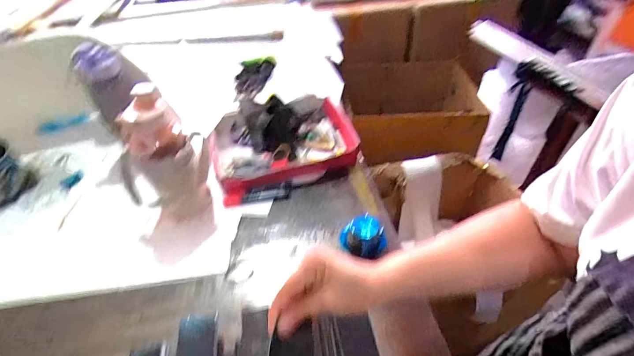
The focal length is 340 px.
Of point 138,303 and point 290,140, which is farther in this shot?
point 290,140

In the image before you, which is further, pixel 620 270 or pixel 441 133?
pixel 441 133

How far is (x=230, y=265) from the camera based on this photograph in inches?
23.48

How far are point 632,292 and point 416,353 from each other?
31.6cm

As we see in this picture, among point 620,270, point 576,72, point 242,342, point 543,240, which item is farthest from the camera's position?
point 576,72

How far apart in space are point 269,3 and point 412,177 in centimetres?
112.2

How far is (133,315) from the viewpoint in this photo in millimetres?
530

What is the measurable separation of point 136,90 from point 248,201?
282 mm

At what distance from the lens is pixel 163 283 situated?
572 mm

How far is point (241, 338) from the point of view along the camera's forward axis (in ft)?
1.656

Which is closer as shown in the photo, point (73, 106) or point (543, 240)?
point (543, 240)

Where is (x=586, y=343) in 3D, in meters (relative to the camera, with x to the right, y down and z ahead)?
(0.209, 0.128, 0.267)

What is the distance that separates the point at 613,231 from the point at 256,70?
3.166 ft

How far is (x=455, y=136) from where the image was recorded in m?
1.380

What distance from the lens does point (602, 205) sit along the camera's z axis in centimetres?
27.0

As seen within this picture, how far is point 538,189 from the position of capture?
0.365 metres

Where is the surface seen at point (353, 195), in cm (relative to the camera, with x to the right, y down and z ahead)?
(7.5, 3.6, 71.4)

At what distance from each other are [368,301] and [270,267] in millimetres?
292

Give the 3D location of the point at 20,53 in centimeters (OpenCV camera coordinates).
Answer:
(-66.5, -27.8, 77.2)

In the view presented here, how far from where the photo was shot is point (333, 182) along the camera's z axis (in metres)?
0.732

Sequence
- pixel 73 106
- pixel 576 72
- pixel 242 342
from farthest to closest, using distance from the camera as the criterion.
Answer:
pixel 576 72 → pixel 73 106 → pixel 242 342

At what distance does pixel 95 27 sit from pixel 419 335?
1729mm

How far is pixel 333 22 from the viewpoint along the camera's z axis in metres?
1.426
